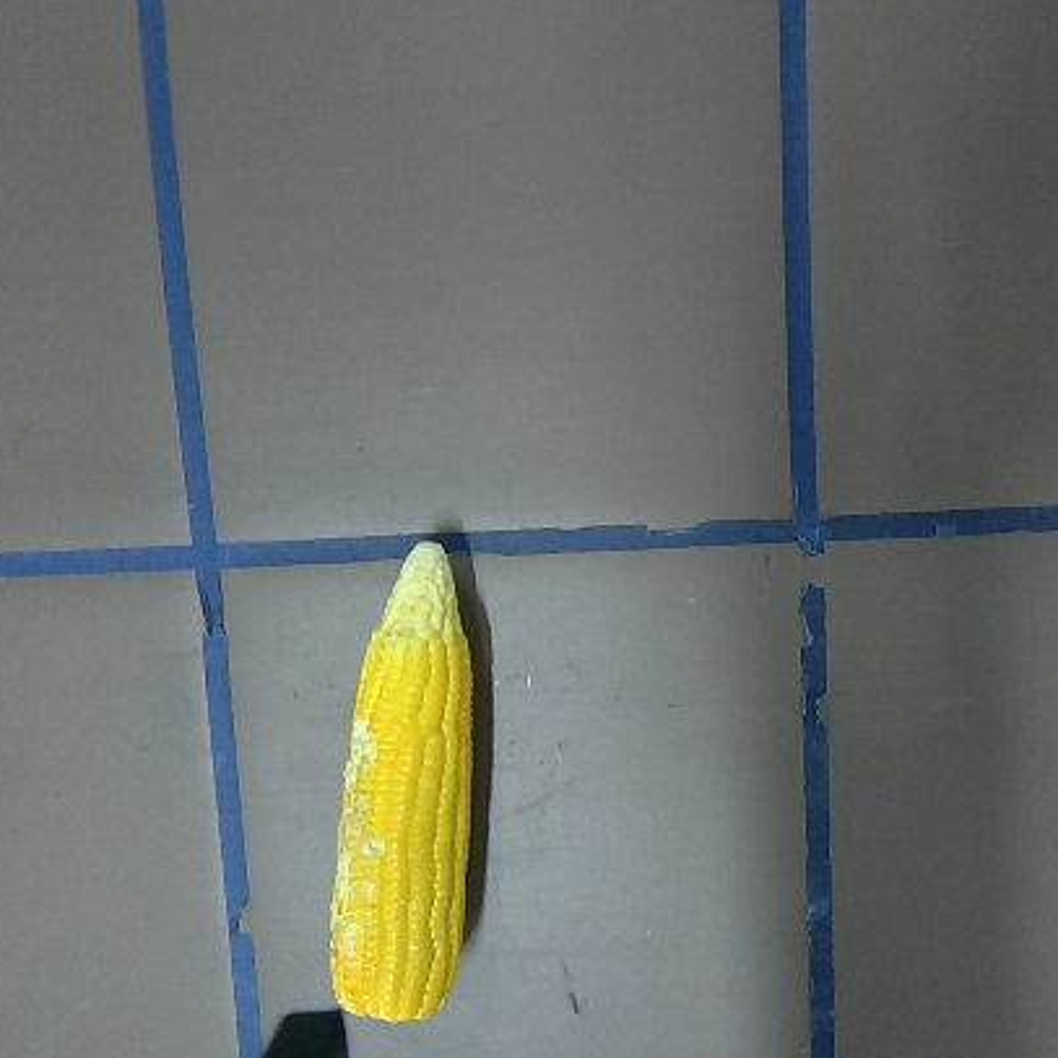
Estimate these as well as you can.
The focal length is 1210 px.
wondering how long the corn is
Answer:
180 mm.
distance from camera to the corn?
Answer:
446 mm.
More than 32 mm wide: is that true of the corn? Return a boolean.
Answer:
True
